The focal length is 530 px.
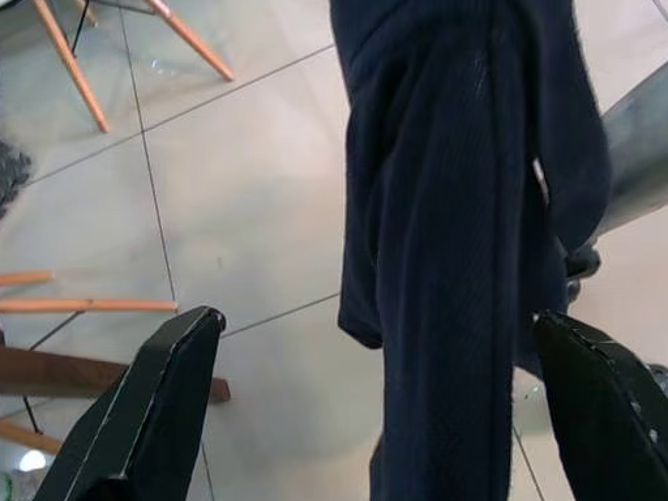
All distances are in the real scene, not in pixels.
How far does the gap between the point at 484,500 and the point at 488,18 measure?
0.10 metres

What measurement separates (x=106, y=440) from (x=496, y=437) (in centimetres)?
7.4

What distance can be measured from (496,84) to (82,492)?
0.10 m

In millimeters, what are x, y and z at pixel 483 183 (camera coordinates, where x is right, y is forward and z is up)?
(31, 111, 14)

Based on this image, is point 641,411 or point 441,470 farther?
point 441,470

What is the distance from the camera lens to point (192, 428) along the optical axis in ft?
0.29

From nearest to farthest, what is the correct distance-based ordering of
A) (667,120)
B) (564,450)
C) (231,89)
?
(564,450), (667,120), (231,89)

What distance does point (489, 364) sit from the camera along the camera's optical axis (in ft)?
0.35

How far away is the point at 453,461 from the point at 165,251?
1.14m

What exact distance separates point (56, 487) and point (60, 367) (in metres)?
0.69

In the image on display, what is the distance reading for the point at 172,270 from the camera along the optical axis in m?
1.15

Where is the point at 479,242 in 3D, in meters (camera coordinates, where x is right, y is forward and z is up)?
(0.030, 0.110, 0.002)

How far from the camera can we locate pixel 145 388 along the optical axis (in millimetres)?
78

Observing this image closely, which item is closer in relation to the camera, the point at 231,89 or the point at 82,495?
the point at 82,495

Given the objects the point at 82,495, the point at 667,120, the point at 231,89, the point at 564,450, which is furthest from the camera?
the point at 231,89

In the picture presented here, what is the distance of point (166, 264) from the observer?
1.16 meters

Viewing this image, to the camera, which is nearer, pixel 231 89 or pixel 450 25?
pixel 450 25

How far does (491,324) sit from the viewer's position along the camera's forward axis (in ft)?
0.36

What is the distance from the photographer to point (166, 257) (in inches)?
45.87

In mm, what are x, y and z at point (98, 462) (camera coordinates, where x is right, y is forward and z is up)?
(-30, 67, -27)

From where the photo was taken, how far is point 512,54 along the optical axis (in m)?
0.11

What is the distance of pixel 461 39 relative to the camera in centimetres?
11.3
